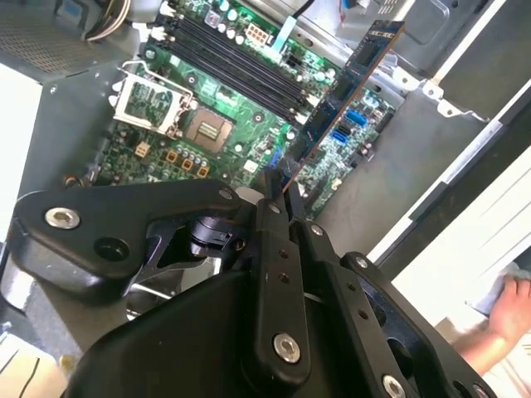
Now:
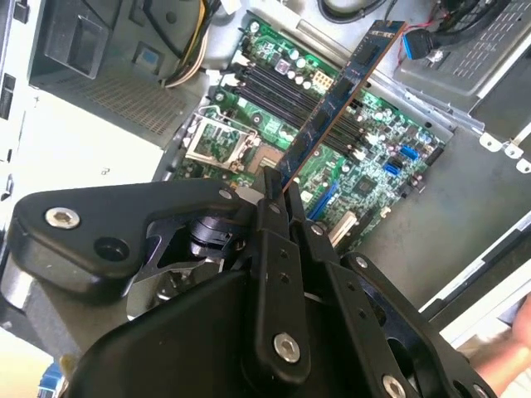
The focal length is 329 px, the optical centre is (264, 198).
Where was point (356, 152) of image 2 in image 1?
[298, 115]
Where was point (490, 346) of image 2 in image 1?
[467, 337]
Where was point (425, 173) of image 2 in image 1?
[375, 141]
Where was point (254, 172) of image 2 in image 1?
[193, 138]
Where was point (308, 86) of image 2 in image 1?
[240, 41]
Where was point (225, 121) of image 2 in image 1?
[156, 80]
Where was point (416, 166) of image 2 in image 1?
[366, 133]
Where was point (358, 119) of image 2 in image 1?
[298, 79]
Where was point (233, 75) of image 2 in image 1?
[162, 28]
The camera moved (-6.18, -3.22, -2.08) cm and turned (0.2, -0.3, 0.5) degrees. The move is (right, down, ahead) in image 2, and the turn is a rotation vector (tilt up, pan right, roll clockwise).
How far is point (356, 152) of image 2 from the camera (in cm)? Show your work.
Same point in image 1: (298, 115)
Lens distortion: small
With the camera's turn undone = (298, 115) rotated by (-0.2, 0.3, -0.5) degrees = (299, 116)
Shift in x = 299 − 356 = -57 px
Pixels from centre = 299 − 264 = 35 px
Depth = (focal length × move right − pixels from centre × move ahead) / shift = (329 × (-6.18) − 35 × (-2.08)) / (-57) = (-2033.22 − (-72.8)) / (-57) = -1960.42 / (-57) = 34.4 cm
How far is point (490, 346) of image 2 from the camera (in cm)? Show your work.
Same point in image 1: (467, 337)
Lens distortion: small
With the camera's turn undone = (467, 337) rotated by (-0.2, 0.3, -0.5) degrees = (471, 337)
Shift in x = 471 − 490 = -19 px
Pixels from centre = 471 − 264 = 207 px
Depth = (focal length × move right − pixels from centre × move ahead) / shift = (329 × (-6.18) − 207 × (-2.08)) / (-19) = (-2033.22 − (-430.56)) / (-19) = -1602.66 / (-19) = 84.4 cm
